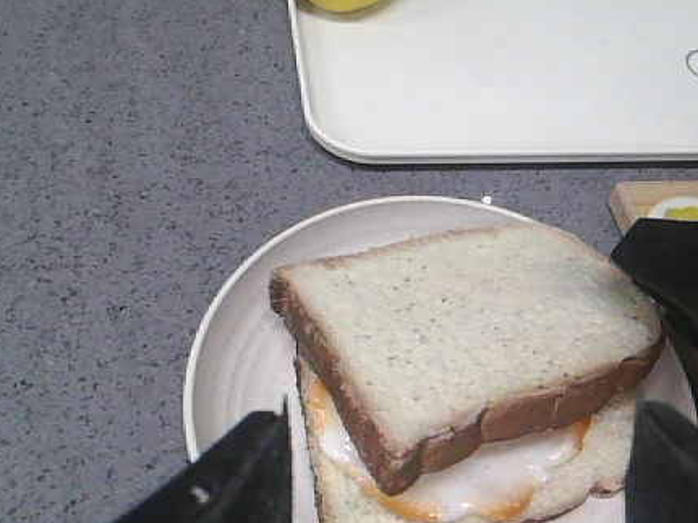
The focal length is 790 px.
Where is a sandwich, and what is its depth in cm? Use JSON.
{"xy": [472, 360], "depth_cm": 28.6}
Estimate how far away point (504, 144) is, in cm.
43.8
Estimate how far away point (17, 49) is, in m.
0.416
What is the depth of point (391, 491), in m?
0.273
